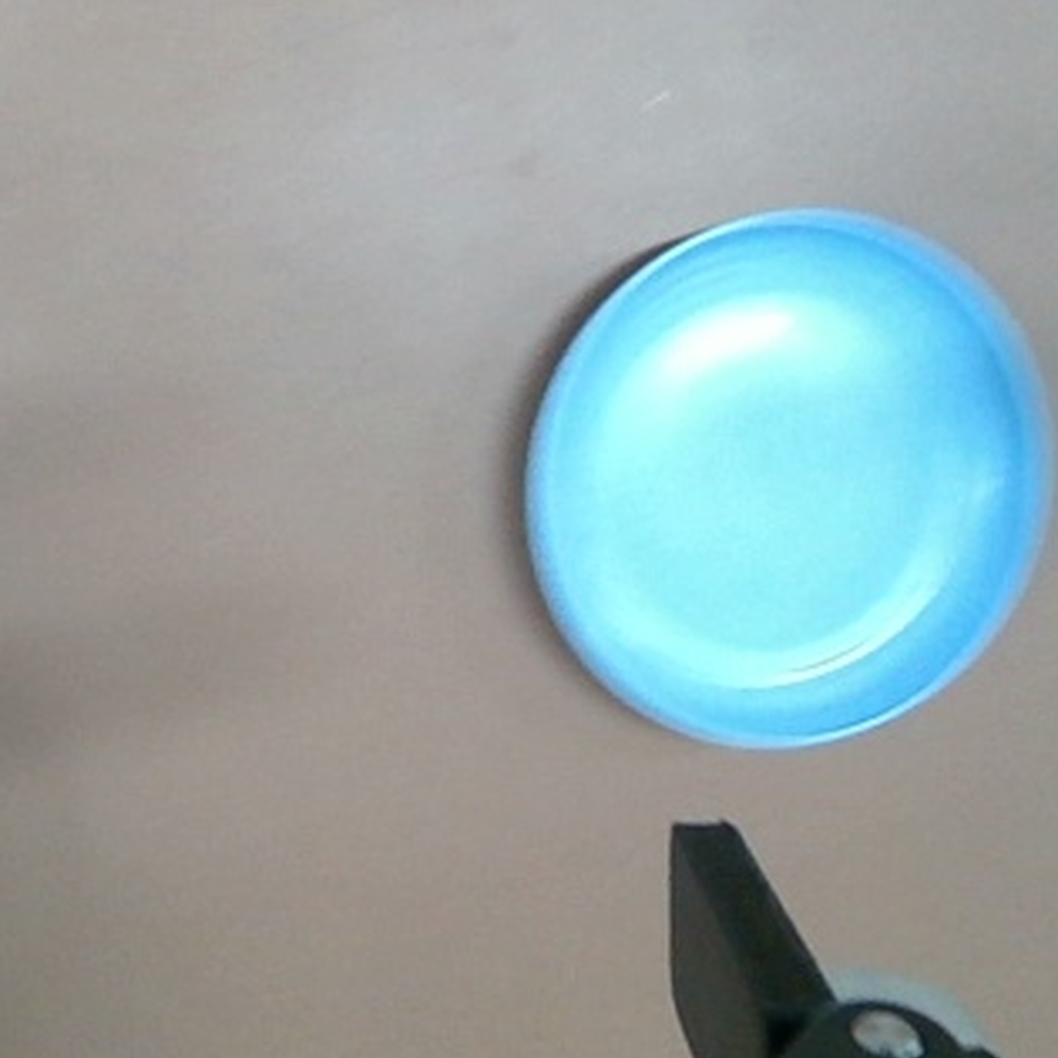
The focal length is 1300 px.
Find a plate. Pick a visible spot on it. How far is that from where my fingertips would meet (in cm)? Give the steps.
Where the fingertips would meet: at (288, 848), depth: about 16.4 cm
Plate: at (787, 488), depth: about 49.1 cm
Ahead = object depth - fingertip depth = 49.1 - 16.4 = 32.7 cm
Right of the fingertips: about 16.7 cm
Down from the fingertips: about -1.7 cm
Straight-line distance = sqrt(ahead^2 + right^2 + down^2) = sqrt(32.7^2 + 16.7^2 + (-1.7)^2) = 36.8 cm
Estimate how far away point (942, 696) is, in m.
0.512
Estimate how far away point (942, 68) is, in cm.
49.5
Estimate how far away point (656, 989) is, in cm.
50.5
